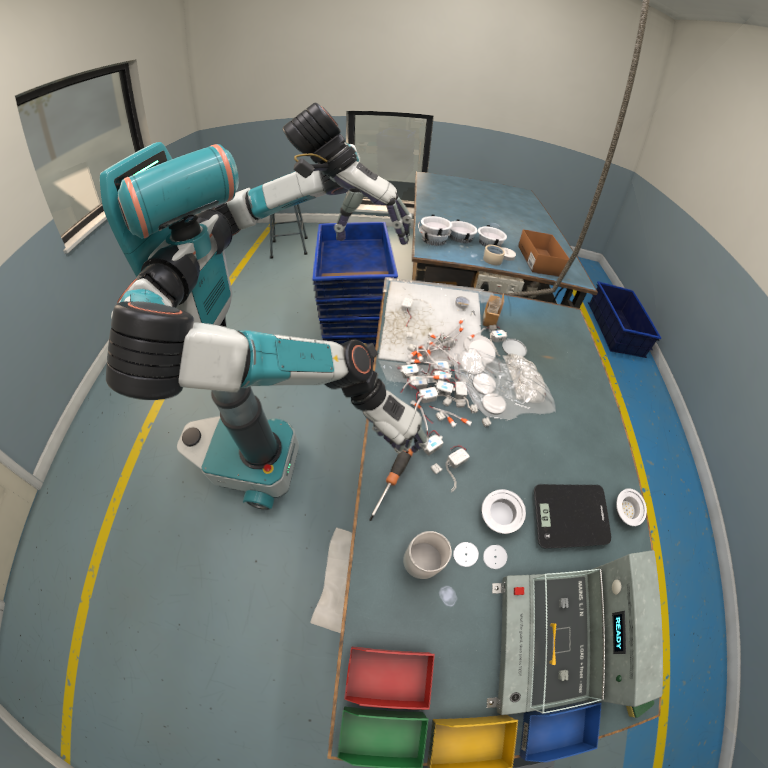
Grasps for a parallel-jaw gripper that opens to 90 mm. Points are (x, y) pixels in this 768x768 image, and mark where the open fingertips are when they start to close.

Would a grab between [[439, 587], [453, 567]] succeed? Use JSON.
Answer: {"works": false, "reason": "misses"}

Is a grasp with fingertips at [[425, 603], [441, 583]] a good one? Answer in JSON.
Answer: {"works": false, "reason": "misses"}

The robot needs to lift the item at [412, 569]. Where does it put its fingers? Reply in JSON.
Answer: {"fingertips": [[412, 544], [417, 580]]}

